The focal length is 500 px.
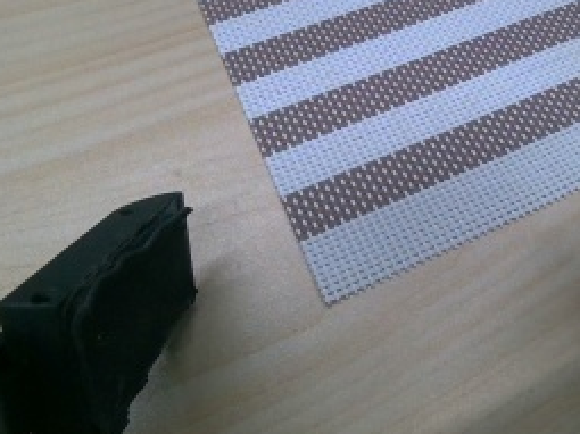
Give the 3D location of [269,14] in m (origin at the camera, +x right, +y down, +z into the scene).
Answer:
(-0.005, -0.055, 0.135)

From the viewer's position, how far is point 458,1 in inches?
5.08

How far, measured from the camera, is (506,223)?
101 mm

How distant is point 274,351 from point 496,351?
4.3 centimetres

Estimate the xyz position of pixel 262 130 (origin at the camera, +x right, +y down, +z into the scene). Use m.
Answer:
(-0.006, -0.021, 0.118)

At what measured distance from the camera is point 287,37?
13.0 centimetres

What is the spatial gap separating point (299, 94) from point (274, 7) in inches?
1.23

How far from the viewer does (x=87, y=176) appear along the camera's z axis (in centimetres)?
12.0

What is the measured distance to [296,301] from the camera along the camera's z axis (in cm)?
10.0

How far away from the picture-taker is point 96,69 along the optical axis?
13.3cm

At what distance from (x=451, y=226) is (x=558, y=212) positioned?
0.079ft

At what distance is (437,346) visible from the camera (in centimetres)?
9.3

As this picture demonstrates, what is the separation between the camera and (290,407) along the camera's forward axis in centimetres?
9.2

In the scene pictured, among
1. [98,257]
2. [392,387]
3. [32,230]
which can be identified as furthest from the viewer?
[32,230]

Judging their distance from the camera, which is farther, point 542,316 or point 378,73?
point 378,73

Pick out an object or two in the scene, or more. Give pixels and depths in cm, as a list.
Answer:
- placemat [517, 71]: 11.7 cm

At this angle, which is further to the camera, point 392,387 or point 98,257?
point 392,387

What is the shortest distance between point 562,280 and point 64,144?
0.381ft
